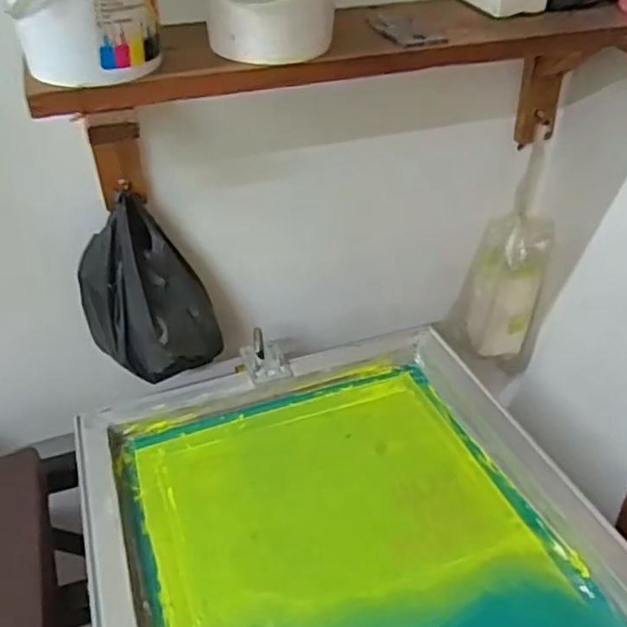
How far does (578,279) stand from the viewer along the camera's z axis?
0.962 m

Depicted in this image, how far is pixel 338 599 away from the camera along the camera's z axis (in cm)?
59.9

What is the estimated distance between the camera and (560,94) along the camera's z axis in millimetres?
890

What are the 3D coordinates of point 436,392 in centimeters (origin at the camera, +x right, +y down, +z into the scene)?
(15.3, 9.8, 82.0)

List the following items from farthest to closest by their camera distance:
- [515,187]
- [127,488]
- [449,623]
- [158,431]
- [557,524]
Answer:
[515,187], [158,431], [127,488], [557,524], [449,623]

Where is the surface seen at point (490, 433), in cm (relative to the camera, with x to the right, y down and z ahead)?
(19.9, 13.5, 74.1)

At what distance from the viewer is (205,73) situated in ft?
1.784

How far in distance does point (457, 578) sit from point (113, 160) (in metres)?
0.559

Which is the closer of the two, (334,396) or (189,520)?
(189,520)

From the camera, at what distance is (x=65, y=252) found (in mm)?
1010

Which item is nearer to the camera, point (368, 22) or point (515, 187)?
point (368, 22)

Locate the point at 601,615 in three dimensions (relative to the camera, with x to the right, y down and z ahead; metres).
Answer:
(0.248, 0.260, 0.573)

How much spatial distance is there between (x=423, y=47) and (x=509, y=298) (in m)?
0.519

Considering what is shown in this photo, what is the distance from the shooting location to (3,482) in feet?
2.380

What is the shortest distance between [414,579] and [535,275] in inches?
21.43

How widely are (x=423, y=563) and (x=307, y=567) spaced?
0.357 ft

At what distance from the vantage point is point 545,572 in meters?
0.604

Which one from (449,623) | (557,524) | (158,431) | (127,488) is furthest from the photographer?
(158,431)

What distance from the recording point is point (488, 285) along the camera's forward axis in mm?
1008

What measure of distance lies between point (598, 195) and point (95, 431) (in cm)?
72.7

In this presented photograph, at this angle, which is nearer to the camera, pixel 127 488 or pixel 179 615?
pixel 179 615

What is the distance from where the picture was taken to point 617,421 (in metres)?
0.929

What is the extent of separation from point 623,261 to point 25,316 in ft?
2.810
